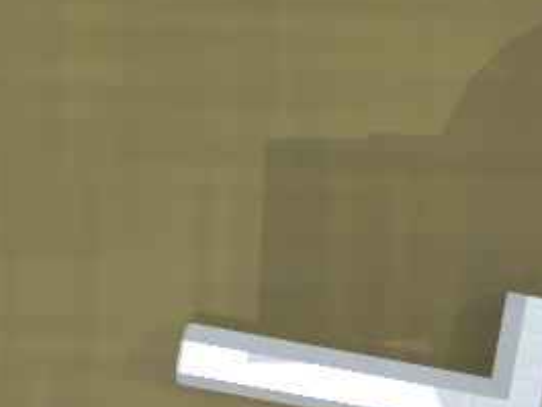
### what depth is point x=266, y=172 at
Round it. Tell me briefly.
The estimated depth of point x=266, y=172 from the camera is 7in.

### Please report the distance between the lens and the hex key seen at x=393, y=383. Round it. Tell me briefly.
The camera sees the hex key seen at x=393, y=383 at a depth of 6in.

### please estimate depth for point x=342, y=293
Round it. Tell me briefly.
Along the camera's viewing axis, point x=342, y=293 is 6in out.

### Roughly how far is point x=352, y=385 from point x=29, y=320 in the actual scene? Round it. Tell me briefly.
The 3D distance between point x=352, y=385 and point x=29, y=320 comes to 2in.

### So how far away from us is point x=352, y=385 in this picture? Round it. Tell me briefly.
Point x=352, y=385 has a depth from the camera of 6in.

